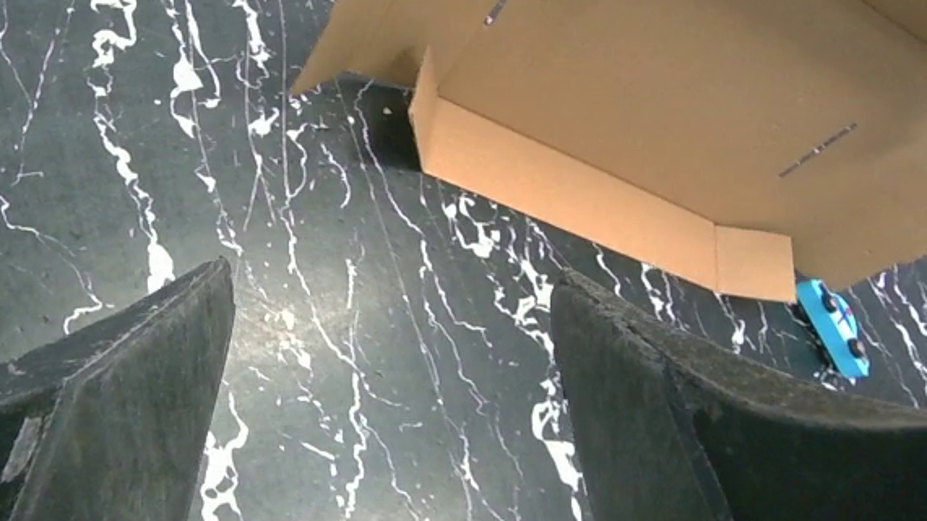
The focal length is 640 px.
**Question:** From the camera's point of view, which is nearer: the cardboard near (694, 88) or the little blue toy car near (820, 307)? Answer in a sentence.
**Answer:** Looking at the cardboard near (694, 88) and the little blue toy car near (820, 307), what sits nearer the lens is the cardboard.

